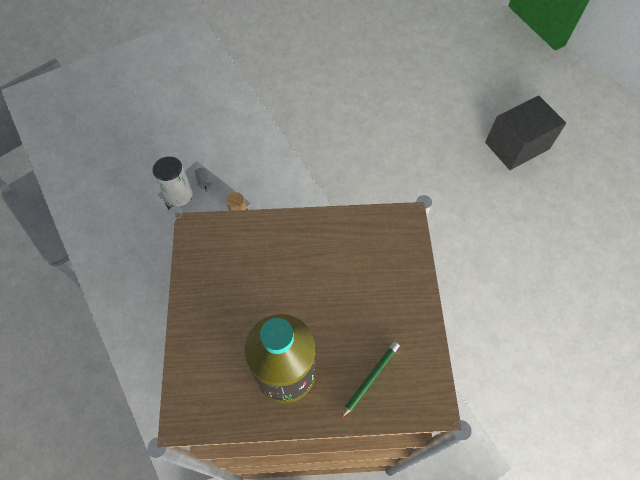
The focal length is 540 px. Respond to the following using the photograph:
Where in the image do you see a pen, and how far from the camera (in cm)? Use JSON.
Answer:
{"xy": [370, 378], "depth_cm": 61.0}

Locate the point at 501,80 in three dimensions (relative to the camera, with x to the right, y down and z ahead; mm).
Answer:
(974, -856, 2875)

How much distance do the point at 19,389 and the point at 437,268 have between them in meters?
1.797

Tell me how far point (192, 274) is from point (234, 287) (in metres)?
0.057

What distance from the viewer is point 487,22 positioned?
3.073 m

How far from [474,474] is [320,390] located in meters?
0.750

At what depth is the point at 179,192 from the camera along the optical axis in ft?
4.069

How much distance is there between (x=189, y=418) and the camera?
1.961ft

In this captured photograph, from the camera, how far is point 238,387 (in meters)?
0.613

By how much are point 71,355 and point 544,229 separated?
7.003 feet

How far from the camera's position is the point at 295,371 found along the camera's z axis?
1.674 feet

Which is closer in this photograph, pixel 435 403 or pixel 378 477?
pixel 435 403

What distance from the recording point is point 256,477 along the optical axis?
1.174 metres

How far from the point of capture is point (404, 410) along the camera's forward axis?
602mm

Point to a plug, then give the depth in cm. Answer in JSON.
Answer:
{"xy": [202, 178], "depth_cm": 129.8}

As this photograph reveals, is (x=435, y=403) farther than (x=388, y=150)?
No

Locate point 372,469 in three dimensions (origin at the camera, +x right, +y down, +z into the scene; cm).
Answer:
(11.6, 50.6, 118.2)

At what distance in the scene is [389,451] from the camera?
891 mm
